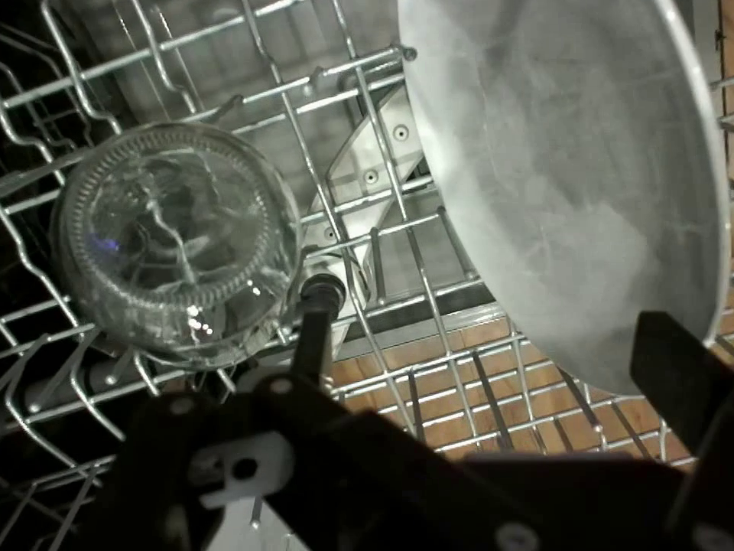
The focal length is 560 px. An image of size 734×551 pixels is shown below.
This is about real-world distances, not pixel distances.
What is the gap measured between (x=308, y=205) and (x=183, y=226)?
0.17 metres

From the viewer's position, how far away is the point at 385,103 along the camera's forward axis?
0.31 meters

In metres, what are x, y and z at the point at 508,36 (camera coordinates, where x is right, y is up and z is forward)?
(0.052, 0.088, 0.204)

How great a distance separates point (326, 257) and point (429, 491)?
265 millimetres

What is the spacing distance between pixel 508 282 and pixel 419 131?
0.311ft

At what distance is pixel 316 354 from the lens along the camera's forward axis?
131 mm

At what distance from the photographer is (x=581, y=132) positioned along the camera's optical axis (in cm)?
18.4

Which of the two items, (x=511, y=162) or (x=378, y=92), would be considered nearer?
(x=511, y=162)

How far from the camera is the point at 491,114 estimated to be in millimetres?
245

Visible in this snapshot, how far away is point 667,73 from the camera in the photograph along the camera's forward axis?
126mm

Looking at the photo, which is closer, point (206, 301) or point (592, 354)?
point (206, 301)

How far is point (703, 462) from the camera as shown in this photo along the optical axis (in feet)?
0.28

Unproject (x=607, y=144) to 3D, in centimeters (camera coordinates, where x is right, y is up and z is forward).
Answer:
(7.4, 4.0, 17.0)

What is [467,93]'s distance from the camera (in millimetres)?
252

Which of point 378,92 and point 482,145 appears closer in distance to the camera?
point 482,145

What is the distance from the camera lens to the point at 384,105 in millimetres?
313

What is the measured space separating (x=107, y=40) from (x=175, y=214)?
0.62 m
